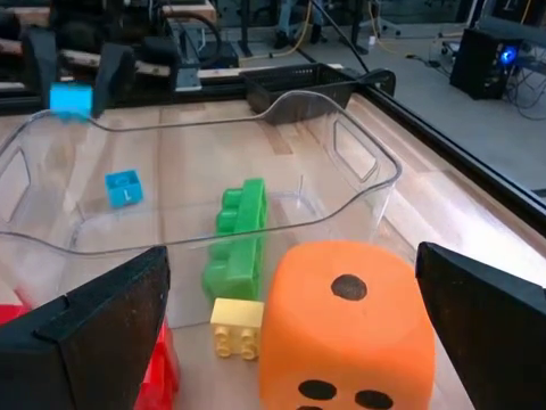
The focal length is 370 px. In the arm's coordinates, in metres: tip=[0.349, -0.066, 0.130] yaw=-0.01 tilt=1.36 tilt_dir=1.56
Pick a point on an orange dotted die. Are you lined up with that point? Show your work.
Orange dotted die: at (342, 313)
Going straight down, the gripper lands: below the image
Gap right in the image ~ 0.024 m
Gap up in the image ~ 0.035 m
Image right, in the arm's axes = (cos(yaw), sin(yaw)) = (cos(-0.01), sin(-0.01)) = (1.000, -0.010)
Image up, in the arm's axes = (-sin(yaw), cos(yaw)) = (0.010, 1.000)
Move = gap right * image right + gap up * image up = 0.024 * (1.000, -0.010) + 0.035 * (0.010, 1.000) = (0.024, 0.035) m
New position = tip + move = (0.349, -0.066) + (0.024, 0.035) = (0.373, -0.031) m
Length of the move = sqrt(0.024**2 + 0.035**2) = 0.042 m
Lined up (within 0.02 m)? 0.042 >= 0.02, so no
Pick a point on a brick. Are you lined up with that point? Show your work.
Brick: at (71, 100)
Going straight down, the gripper lands: below the image
Gap right in the image ~ -0.177 m
Gap up in the image ~ 0.229 m
Image right, in the arm's axes = (cos(yaw), sin(yaw)) = (cos(-0.01), sin(-0.01)) = (1.000, -0.010)
Image up, in the arm's axes = (-sin(yaw), cos(yaw)) = (0.010, 1.000)
Move = gap right * image right + gap up * image up = -0.177 * (1.000, -0.010) + 0.229 * (0.010, 1.000) = (-0.175, 0.231) m
New position = tip + move = (0.349, -0.066) + (-0.175, 0.231) = (0.174, 0.165) m
Length of the move = sqrt((-0.175)**2 + 0.231**2) = 0.290 m
Lined up (within 0.02 m)? 0.290 >= 0.02, so no
